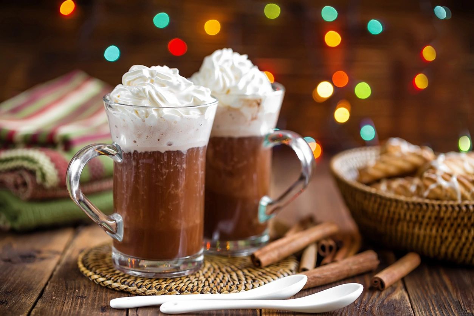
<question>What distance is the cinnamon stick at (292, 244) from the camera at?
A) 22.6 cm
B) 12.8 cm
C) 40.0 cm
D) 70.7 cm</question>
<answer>D) 70.7 cm</answer>
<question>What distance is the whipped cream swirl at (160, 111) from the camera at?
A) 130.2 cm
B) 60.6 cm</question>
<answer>B) 60.6 cm</answer>
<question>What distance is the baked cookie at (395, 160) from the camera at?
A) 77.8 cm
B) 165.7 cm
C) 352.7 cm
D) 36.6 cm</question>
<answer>A) 77.8 cm</answer>
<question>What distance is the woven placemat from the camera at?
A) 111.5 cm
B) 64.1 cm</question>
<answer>B) 64.1 cm</answer>
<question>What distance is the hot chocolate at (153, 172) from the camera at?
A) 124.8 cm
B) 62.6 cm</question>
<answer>B) 62.6 cm</answer>
